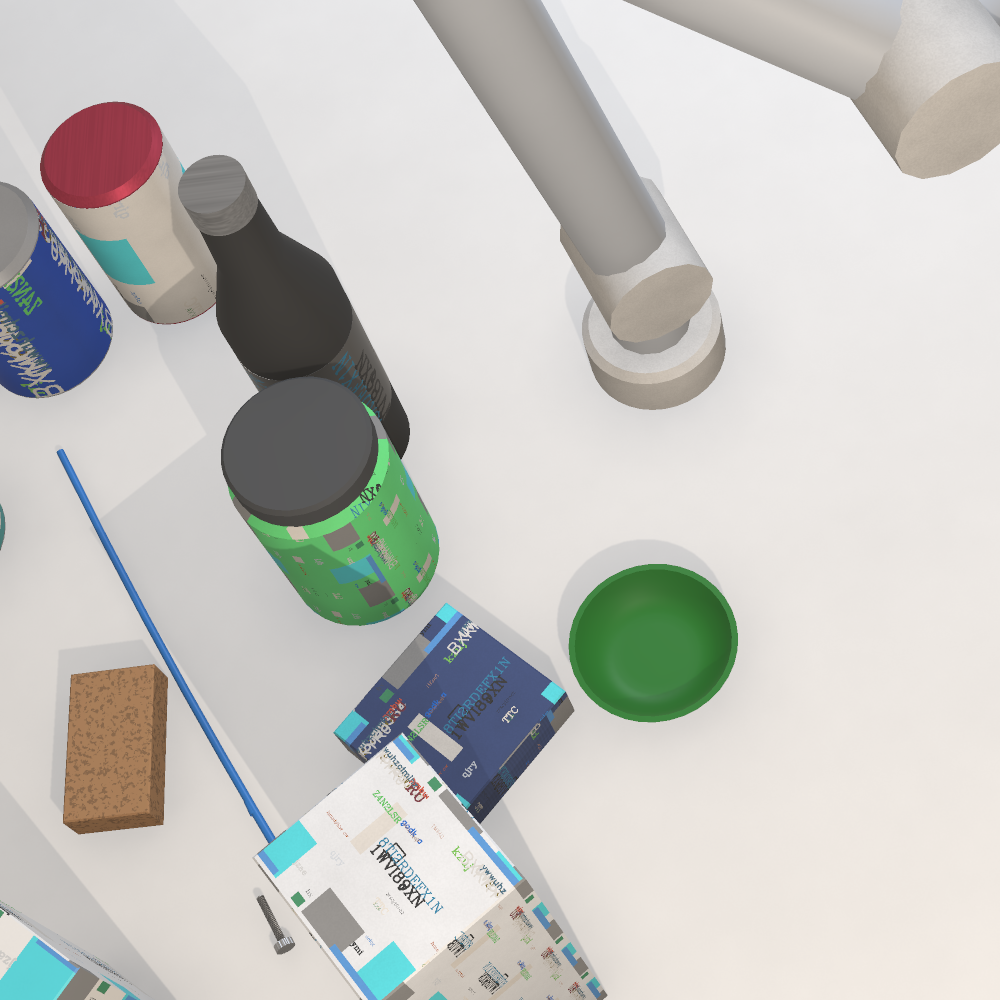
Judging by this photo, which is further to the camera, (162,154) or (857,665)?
(162,154)

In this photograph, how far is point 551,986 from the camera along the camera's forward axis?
2.579 ft

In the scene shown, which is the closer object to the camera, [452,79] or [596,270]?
[596,270]

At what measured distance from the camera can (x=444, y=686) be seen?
903 millimetres

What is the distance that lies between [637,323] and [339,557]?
0.180m

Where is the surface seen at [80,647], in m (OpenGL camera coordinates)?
(-0.217, -0.076, -0.984)

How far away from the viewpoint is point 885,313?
3.206ft

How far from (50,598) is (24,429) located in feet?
0.353

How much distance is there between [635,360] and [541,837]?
24.2 centimetres

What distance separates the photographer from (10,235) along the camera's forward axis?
971 millimetres

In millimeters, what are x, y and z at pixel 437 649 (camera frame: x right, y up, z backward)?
(-30, -72, -913)

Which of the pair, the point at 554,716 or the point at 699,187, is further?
the point at 699,187

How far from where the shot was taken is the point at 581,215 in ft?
2.747

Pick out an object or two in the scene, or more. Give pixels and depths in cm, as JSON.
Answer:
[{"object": "can", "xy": [131, 210], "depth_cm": 96.7}, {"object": "box", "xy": [116, 750], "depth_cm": 93.1}]

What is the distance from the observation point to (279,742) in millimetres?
939

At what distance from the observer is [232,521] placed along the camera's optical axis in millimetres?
1000

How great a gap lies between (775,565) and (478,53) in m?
0.319

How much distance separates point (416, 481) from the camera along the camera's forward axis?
988 millimetres
